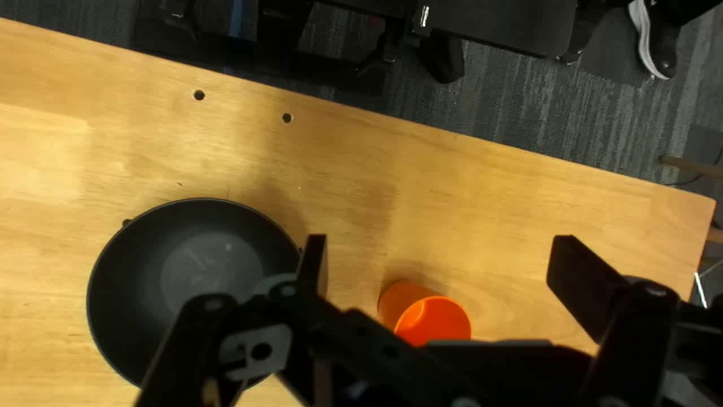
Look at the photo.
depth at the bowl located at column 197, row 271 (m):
0.396
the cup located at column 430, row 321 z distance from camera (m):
0.429
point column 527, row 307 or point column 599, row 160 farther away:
point column 599, row 160
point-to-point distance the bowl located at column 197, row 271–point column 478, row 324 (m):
0.310
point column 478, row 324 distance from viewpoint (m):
0.477
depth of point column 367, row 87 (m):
1.109
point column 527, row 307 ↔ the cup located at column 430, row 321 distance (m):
0.136
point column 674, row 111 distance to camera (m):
1.386
